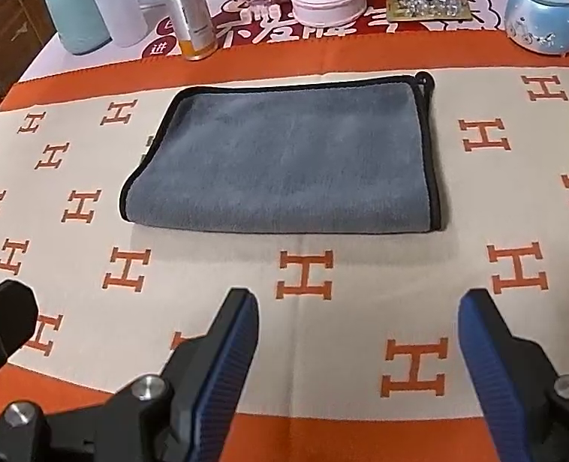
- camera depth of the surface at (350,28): 563 mm
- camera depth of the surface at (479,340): 105 mm
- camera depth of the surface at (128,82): 601 mm
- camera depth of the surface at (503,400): 85 mm
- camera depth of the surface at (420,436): 291 mm
